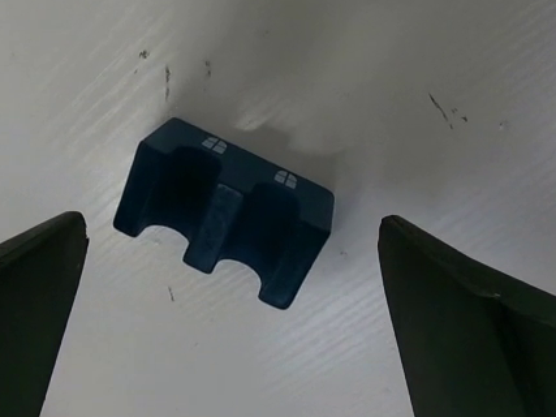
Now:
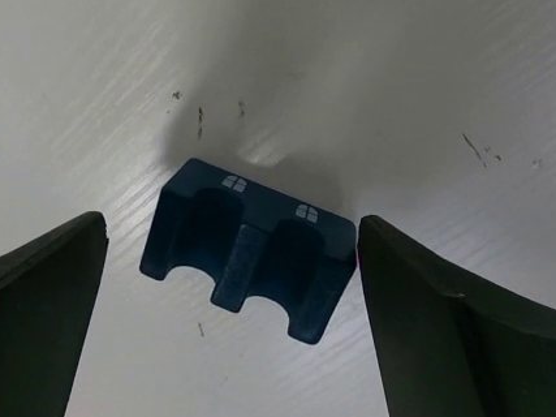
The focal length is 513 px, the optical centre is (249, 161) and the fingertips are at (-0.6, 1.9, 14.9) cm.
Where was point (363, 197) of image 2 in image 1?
[342, 165]
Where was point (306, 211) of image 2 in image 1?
[285, 177]
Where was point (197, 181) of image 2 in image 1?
[176, 139]
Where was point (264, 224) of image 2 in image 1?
[241, 186]
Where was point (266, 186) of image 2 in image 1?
[246, 150]
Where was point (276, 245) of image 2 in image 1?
[251, 208]
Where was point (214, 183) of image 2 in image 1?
[193, 142]
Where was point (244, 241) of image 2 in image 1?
[219, 202]
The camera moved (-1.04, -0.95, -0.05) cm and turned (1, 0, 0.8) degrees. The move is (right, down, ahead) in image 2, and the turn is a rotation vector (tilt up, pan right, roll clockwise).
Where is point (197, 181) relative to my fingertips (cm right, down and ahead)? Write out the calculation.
Same point in image 1: (176, 139)
Lens distortion: small
Corrected for the turn = (176, 139) rotated by (-1, 0, -0.8) degrees = (176, 149)
Disparity in y = 149 - 181 = -32 px
Pixels from centre = 149 - 161 = -12 px
Depth = (focal length * move down - pixels from centre * move ahead) / disparity = (513 * (-0.95) - (-12) * (-0.05)) / (-32) = (-487.35 - 0.6) / (-32) = -487.95 / (-32) = 15.2 cm
Right of the camera = (x - centre x) * depth / focal length = (197 - 249) * 15.2 / 513 = -1.5 cm
Down from the camera = (y - centre y) * depth / focal length = (181 - 161) * 15.2 / 513 = 0.6 cm
From the fingertips = (right, down, depth) - fingertips = (-1.5, 0.6, 15.2) - (-0.6, 1.9, 14.9) = (-0.9, -1.3, 0.3) cm
Between the fingers? maybe
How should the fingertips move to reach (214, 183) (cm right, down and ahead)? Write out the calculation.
Same point in image 1: (193, 142)
Lens distortion: small
Corrected for the turn = (193, 142) rotated by (-1, 0, -0.8) degrees = (193, 152)
Disparity in y = 152 - 183 = -31 px
Pixels from centre = 152 - 161 = -9 px
Depth = (focal length * move down - pixels from centre * move ahead) / disparity = (513 * (-0.95) - (-9) * (-0.05)) / (-31) = (-487.35 - 0.45) / (-31) = -487.8 / (-31) = 15.7 cm
Right of the camera = (x - centre x) * depth / focal length = (214 - 249) * 15.7 / 513 = -1.1 cm
Down from the camera = (y - centre y) * depth / focal length = (183 - 161) * 15.7 / 513 = 0.7 cm
From the fingertips = (right, down, depth) - fingertips = (-1.1, 0.7, 15.7) - (-0.6, 1.9, 14.9) = (-0.5, -1.2, 0.8) cm
Between the fingers? maybe
